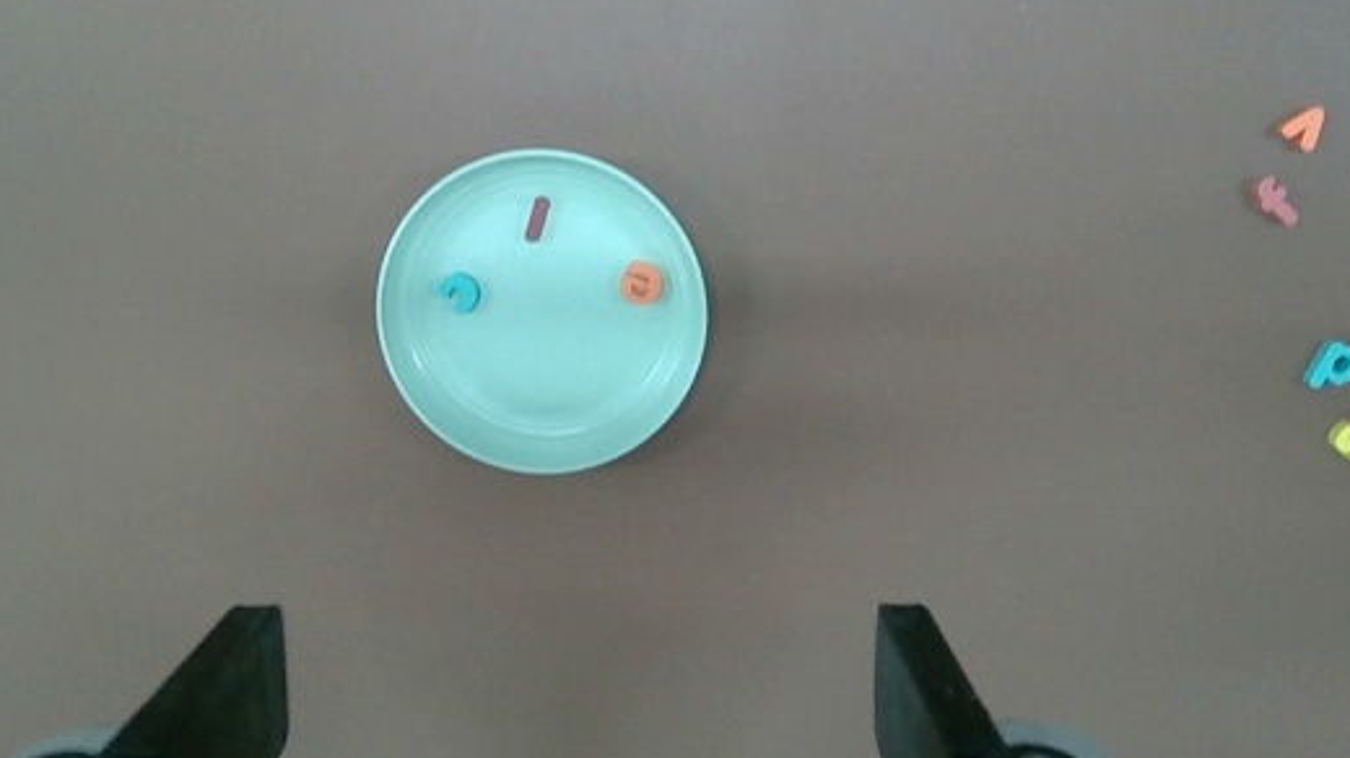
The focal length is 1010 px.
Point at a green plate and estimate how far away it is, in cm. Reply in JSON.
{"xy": [559, 393], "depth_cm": 62.6}
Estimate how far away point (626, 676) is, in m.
0.67
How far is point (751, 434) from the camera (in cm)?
63.5
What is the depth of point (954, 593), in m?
0.65
